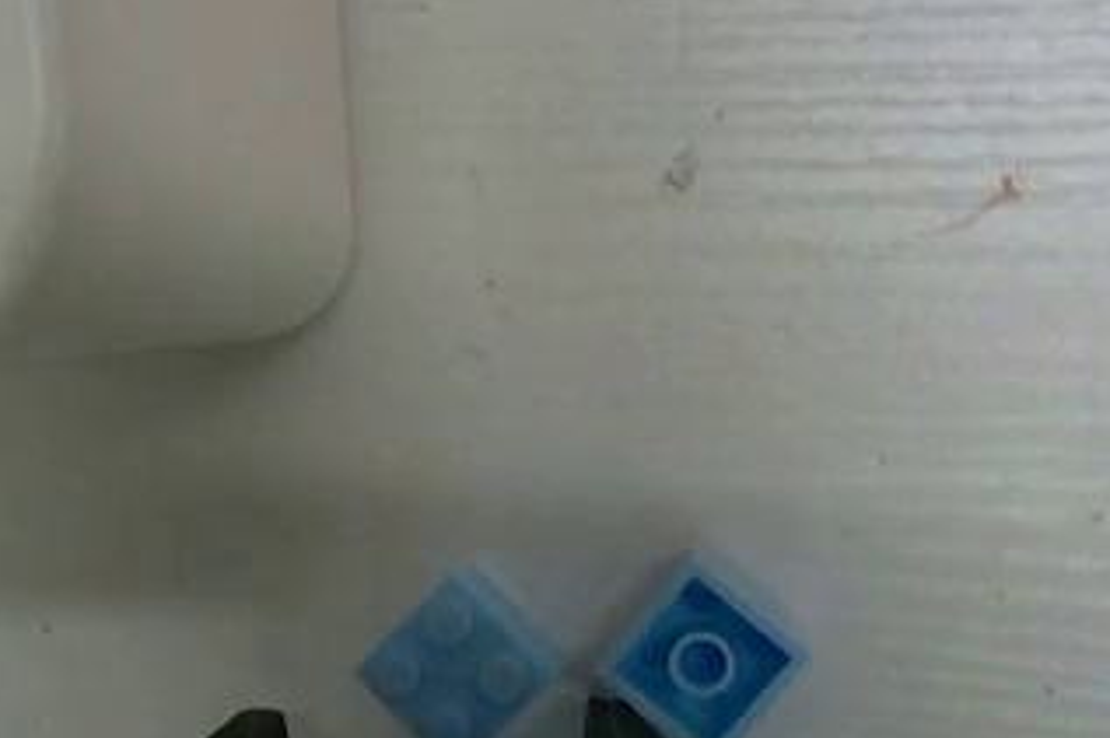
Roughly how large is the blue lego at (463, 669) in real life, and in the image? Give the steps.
Actual span ≈ 1.6 cm
Edges: (409, 615), (513, 719)
Span in the image = √((513 - 409)² + (719 - 615)²) = 147 px
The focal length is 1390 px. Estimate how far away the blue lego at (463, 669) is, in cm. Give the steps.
Depth = focal length × actual span / span in the image = 1390 × 1.6 / 147 = 15.1 cm
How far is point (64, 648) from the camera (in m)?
0.17
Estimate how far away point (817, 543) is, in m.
0.15
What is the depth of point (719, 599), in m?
0.15
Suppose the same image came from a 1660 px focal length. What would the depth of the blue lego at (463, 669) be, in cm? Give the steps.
Depth = focal length × actual span / span in the image = 1660 × 1.6 / 147 = 18.1 cm
